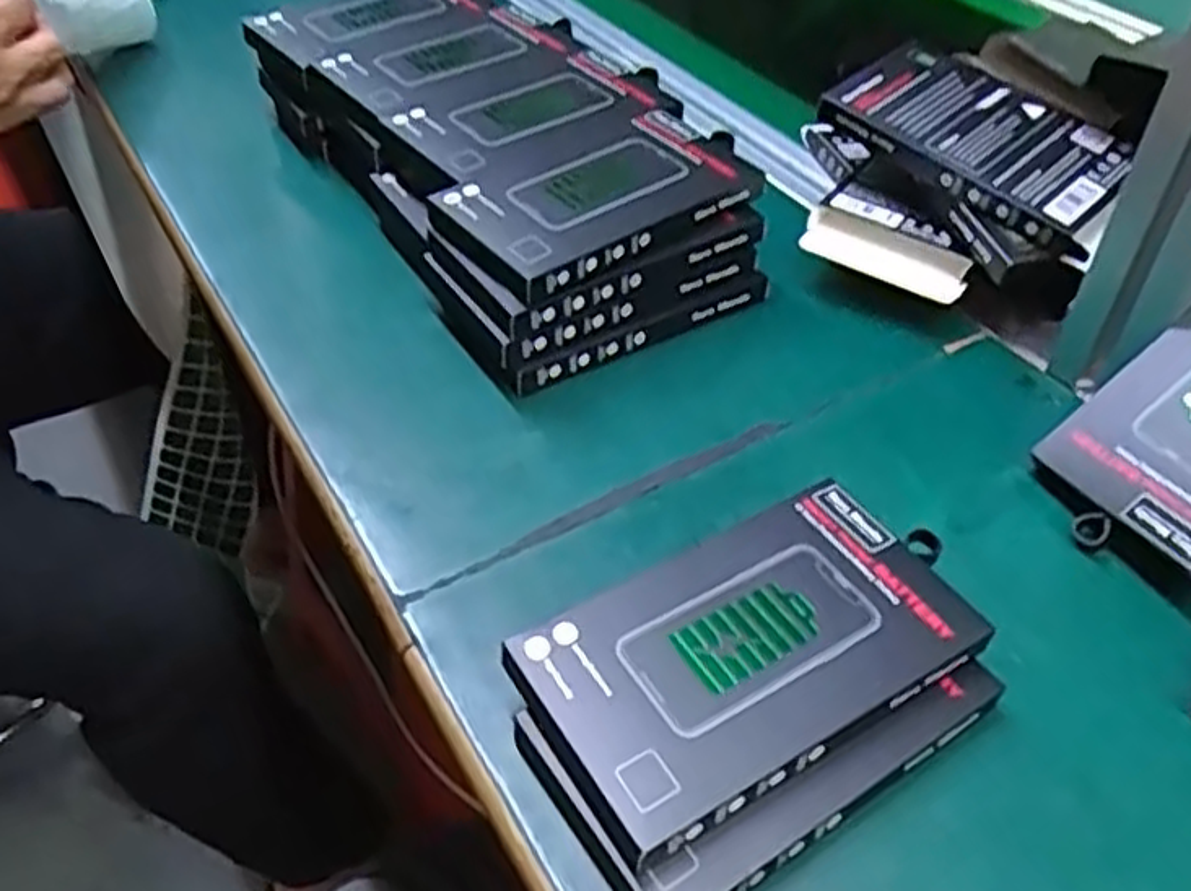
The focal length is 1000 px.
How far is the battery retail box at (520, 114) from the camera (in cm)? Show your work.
Edges: (397, 178), (653, 77)
Physical span: about 13.9 cm
Span in the image = sqrt((653 - 397)^2 + (178 - 77)^2) = 275 px
Distance from the camera = focal length * physical span / span in the image = 1000 * 13.9 / 275 = 50.5 cm
